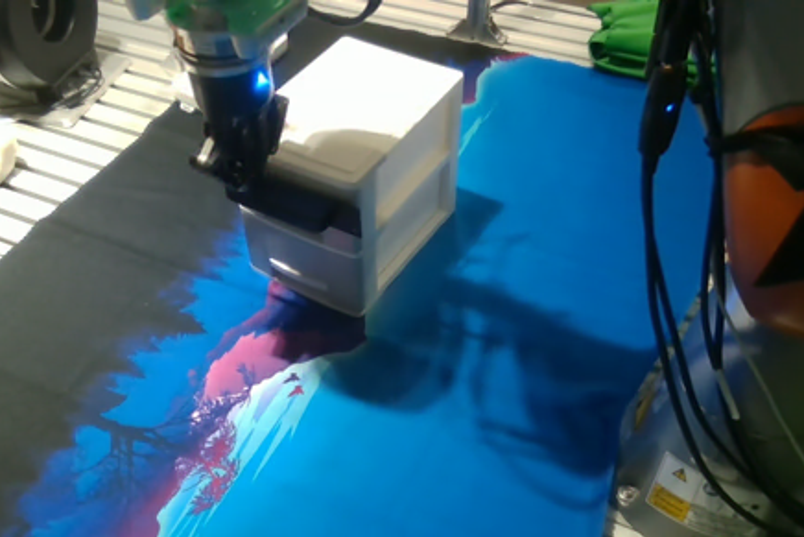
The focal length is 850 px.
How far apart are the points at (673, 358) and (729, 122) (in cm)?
25.6
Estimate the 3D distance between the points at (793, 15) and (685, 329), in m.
0.309
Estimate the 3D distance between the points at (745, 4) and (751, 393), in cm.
30.6
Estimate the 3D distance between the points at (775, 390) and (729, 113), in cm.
24.5
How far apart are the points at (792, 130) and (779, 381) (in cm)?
24.4
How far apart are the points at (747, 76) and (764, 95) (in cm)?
1.5
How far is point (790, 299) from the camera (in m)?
0.505
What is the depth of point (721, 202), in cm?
53.1
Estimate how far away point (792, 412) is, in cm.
64.3
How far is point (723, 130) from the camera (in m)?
0.517
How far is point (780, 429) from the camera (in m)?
0.647
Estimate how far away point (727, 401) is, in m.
0.663
